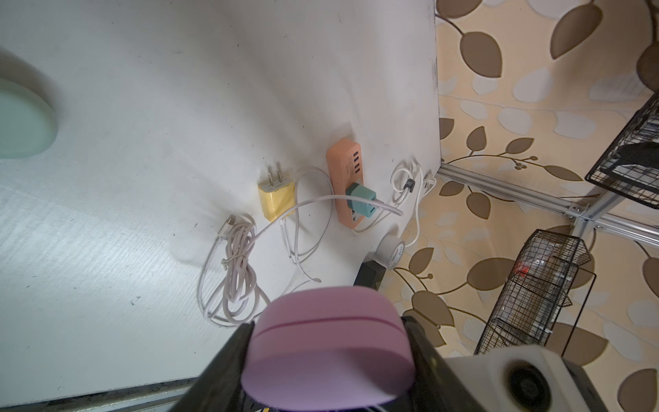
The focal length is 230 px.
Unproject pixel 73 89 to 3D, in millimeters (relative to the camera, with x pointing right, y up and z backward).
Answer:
(-167, 71, -150)

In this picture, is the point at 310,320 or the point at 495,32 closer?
the point at 310,320

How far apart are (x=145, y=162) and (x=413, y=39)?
45.8 cm

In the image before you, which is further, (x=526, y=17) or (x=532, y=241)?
(x=532, y=241)

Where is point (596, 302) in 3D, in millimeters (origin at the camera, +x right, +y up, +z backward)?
(666, -226, -569)

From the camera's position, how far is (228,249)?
0.279 metres

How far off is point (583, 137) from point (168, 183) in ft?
2.527

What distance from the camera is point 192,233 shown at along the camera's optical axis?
244 mm

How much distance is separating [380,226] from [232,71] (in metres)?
0.489

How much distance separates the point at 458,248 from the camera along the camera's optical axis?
76.4cm

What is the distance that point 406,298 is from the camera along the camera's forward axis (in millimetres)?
770

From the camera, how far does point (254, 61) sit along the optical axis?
8.99 inches

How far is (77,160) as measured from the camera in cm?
16.3

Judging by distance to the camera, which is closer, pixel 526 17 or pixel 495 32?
pixel 526 17

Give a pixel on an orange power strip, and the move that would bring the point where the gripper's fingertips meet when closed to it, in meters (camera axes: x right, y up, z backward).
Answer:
(345, 183), offset (0.027, 0.084, -0.273)

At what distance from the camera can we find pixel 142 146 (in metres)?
0.188

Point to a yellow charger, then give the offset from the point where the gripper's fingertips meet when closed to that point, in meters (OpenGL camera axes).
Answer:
(276, 196), offset (-0.062, 0.061, -0.183)

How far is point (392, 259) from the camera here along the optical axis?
0.648 meters

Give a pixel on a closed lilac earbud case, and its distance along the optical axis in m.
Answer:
[328,342], 0.071 m

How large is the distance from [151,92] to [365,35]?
0.280 m
